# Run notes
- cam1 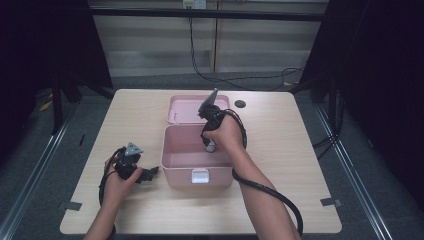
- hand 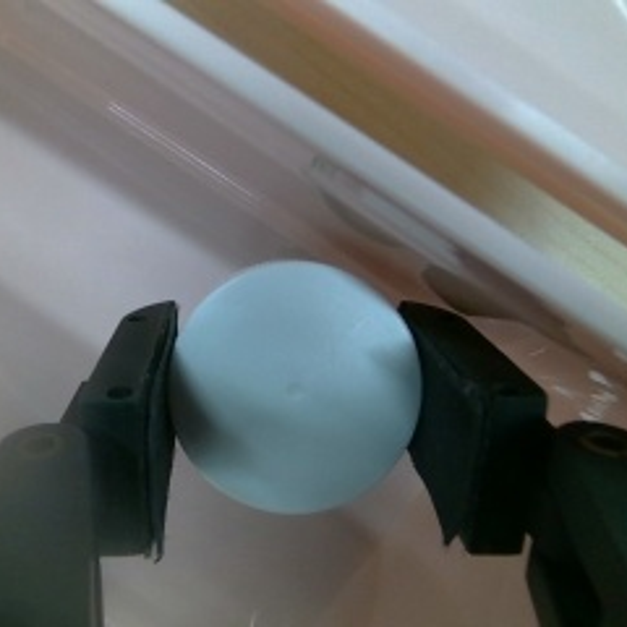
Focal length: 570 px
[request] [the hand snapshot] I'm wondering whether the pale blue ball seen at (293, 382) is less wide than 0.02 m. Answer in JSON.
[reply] {"answer": false}
